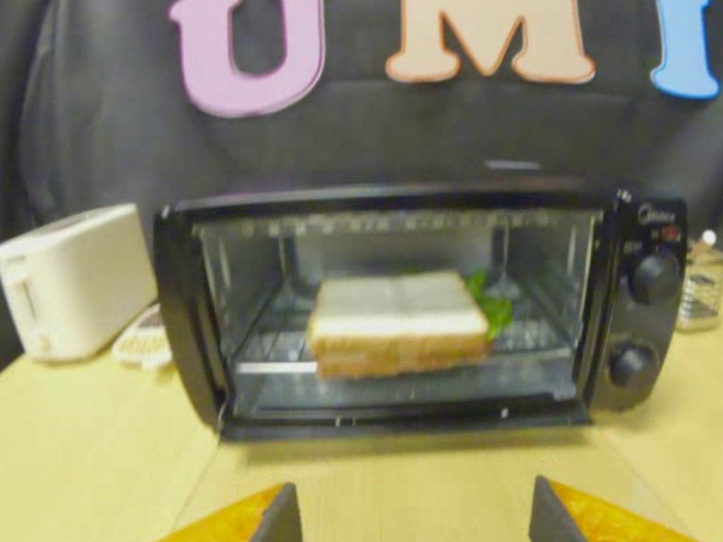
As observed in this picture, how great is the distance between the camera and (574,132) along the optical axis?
2.240 feet

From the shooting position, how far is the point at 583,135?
684 mm

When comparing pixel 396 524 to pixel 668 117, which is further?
pixel 668 117

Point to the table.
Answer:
[41,476]

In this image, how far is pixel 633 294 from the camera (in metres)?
0.26

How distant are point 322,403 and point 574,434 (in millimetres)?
187

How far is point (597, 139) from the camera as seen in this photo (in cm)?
68.4

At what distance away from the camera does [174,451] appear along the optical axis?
1.024ft

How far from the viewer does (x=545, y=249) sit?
1.178 feet

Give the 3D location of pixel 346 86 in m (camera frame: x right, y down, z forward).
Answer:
(-0.032, -0.340, 0.686)

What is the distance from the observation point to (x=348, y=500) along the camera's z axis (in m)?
0.26

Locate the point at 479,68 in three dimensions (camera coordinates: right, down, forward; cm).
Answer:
(17.6, -37.9, 65.7)

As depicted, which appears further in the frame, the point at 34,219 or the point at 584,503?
the point at 34,219

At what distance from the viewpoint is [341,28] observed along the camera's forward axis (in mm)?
652

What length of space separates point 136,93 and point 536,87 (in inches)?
27.19

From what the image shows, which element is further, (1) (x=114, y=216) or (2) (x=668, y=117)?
(2) (x=668, y=117)

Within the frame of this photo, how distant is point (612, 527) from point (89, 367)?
0.54 m

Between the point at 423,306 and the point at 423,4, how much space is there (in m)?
0.62
